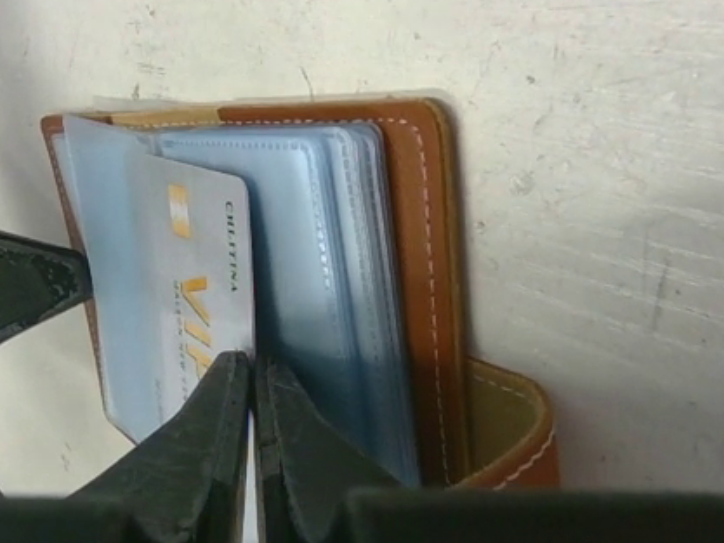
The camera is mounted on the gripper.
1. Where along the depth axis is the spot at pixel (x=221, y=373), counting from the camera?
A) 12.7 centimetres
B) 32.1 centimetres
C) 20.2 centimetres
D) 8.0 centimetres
A
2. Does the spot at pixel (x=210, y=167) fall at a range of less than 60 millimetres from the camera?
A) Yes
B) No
B
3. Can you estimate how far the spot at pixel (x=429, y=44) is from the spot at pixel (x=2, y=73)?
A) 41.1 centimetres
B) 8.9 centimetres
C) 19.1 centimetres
C
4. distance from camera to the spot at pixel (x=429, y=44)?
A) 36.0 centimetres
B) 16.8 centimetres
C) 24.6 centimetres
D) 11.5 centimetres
D
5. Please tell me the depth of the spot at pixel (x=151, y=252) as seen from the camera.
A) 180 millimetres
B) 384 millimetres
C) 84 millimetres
A
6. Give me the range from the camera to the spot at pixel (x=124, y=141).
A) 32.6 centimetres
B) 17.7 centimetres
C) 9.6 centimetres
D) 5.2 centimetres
B
